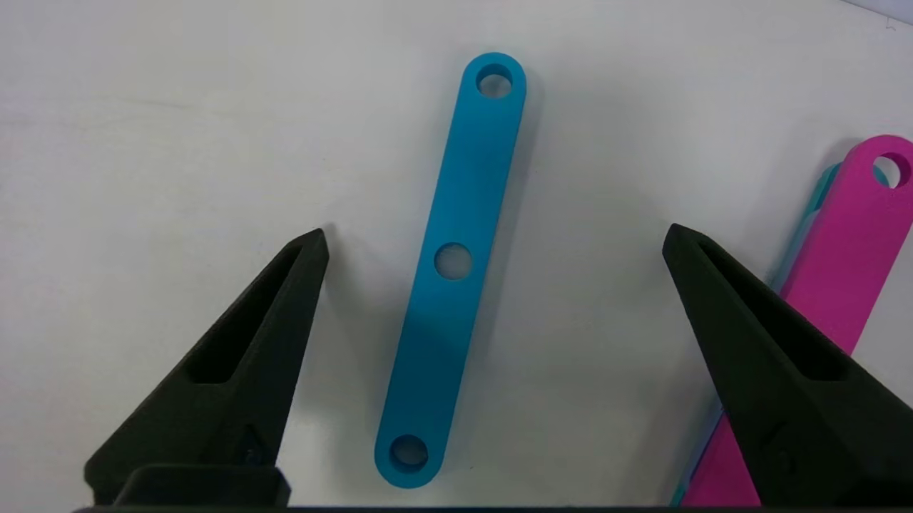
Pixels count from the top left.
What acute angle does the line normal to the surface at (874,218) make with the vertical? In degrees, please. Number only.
1
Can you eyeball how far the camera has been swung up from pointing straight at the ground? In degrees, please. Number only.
7
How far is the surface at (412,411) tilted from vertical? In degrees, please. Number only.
88
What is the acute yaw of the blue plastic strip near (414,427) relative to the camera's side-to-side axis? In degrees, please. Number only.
77
